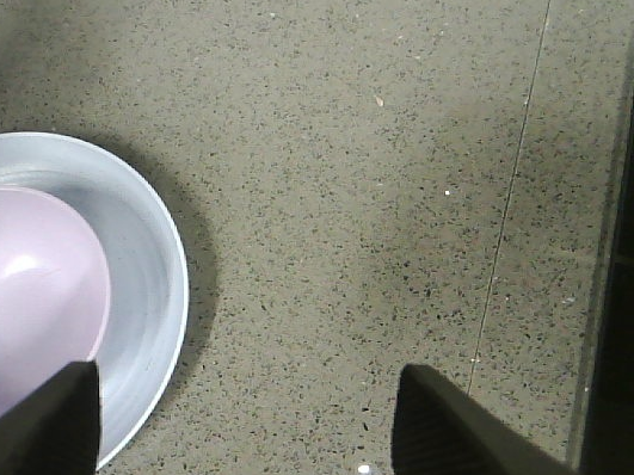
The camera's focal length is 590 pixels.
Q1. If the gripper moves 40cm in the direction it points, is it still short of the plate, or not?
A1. No.

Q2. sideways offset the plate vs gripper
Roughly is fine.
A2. Left: 7cm.

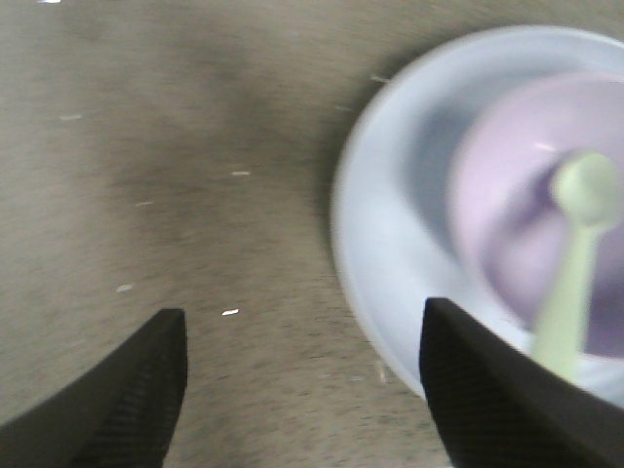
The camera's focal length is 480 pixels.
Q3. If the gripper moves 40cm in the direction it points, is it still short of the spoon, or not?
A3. No.

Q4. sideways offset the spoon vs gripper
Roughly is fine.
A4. Right: 16cm.

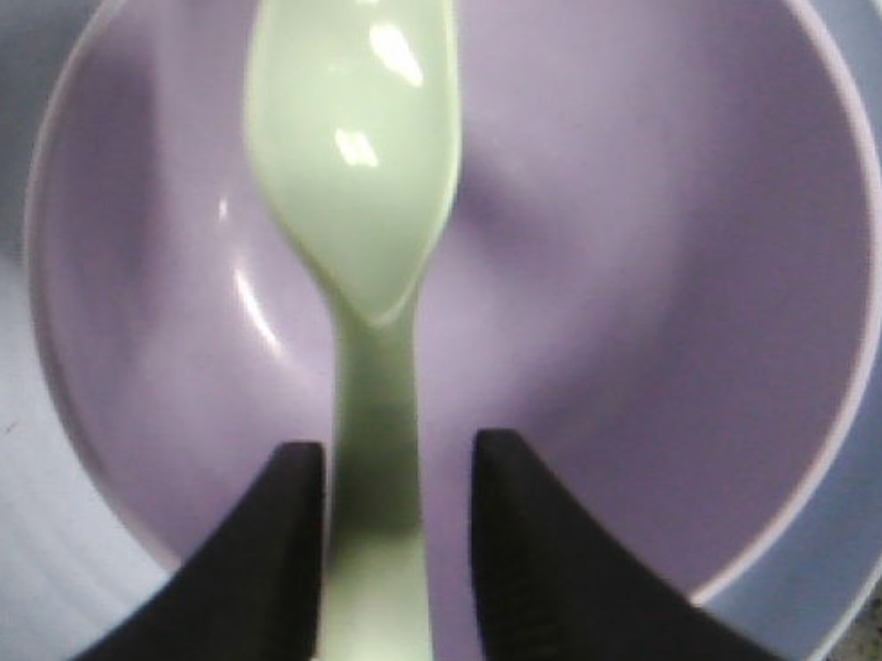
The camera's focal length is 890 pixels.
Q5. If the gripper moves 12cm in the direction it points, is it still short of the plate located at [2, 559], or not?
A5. No.

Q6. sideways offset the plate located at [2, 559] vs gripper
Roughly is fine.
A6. Left: 8cm.

